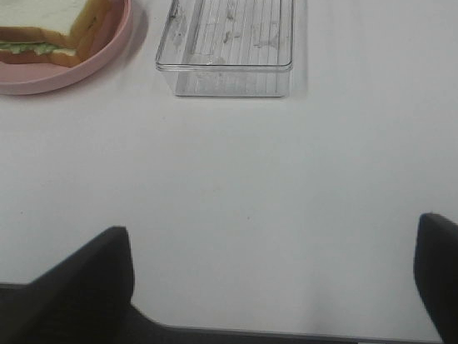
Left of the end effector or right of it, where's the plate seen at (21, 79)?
left
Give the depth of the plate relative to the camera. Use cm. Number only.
44.9
